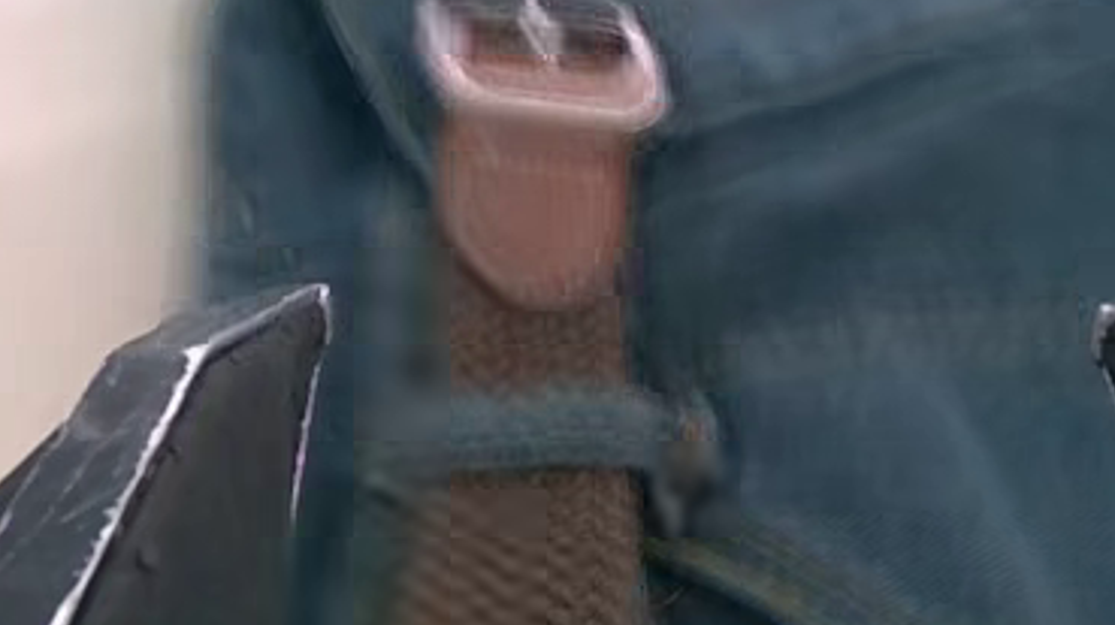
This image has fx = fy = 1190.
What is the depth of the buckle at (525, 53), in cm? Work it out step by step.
Actual span ~ 4.6 cm
Opposite edges: (417, 41), (660, 70)
Span in the image = sqrt((660 - 417)**2 + (70 - 41)**2) = 245 px
Depth = focal length * actual span / span in the image = 1190 * 4.6 / 245 = 22.3 cm
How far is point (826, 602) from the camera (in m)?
0.165
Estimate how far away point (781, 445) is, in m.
0.182
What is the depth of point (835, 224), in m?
0.203
